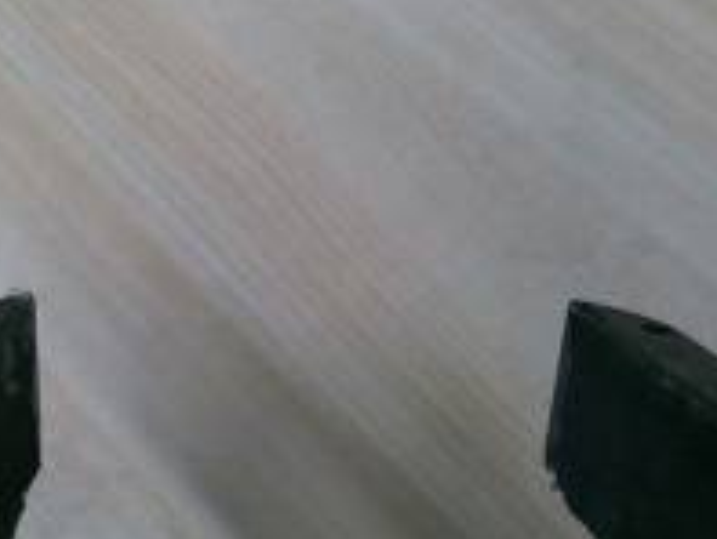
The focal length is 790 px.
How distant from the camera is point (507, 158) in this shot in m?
0.134

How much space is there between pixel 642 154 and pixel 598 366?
0.055m

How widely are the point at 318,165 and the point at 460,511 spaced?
5.9 cm

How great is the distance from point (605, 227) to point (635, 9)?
1.43 inches

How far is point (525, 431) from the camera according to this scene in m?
0.128

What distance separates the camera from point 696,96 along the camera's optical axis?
0.136 metres

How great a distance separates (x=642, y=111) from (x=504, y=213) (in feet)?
0.088

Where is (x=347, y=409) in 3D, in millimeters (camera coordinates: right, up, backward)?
(-2, -22, -128)

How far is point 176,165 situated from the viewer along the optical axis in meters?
0.132

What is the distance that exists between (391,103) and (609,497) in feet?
0.236

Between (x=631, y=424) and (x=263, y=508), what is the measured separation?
0.204ft

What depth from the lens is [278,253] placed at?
0.430ft

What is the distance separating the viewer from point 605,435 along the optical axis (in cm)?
9.0

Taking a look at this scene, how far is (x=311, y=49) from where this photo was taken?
0.445 feet

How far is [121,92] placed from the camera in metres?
0.134

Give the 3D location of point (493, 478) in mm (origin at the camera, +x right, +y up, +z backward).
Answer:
(20, -32, -127)

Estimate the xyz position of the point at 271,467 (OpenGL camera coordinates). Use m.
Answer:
(-0.014, -0.032, -0.126)

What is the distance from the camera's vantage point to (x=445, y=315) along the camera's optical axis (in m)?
0.130
